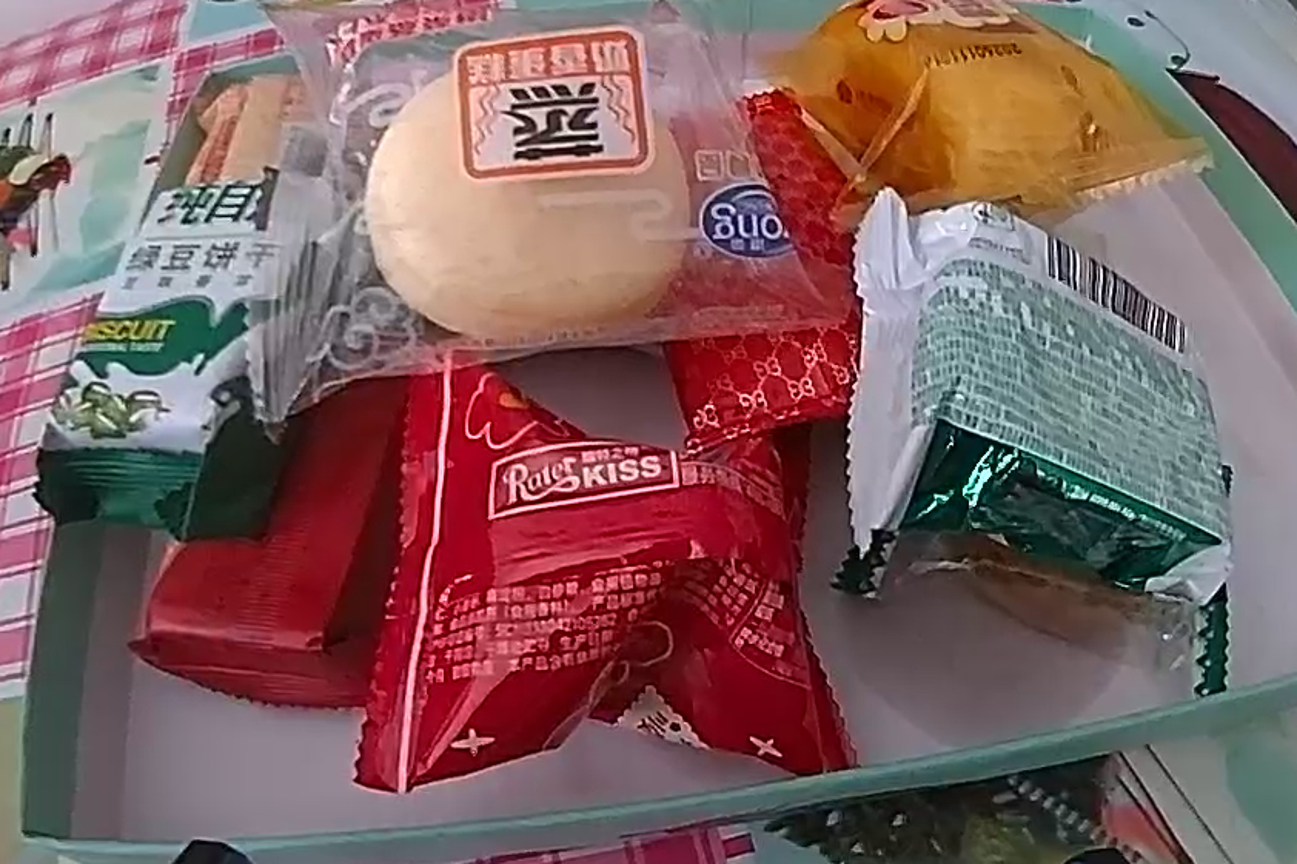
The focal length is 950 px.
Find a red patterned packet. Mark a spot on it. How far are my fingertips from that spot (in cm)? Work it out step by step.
Where the fingertips would meet: pixel (653, 832), depth: about 12.9 cm
Red patterned packet: pixel (564, 567), depth: about 13.3 cm
Ahead = object depth - fingertip depth = 13.3 - 12.9 = 0.4 cm
Right of the fingertips: about -1.2 cm
Down from the fingertips: about -3.7 cm
Distance = sqrt(ahead^2 + right^2 + down^2) = sqrt(0.4^2 + (-1.2)^2 + (-3.7)^2) = 3.9 cm
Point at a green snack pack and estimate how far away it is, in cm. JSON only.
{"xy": [1034, 401], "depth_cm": 13.5}
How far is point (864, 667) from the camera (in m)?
0.176
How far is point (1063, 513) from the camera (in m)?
0.139
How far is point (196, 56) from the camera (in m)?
0.292
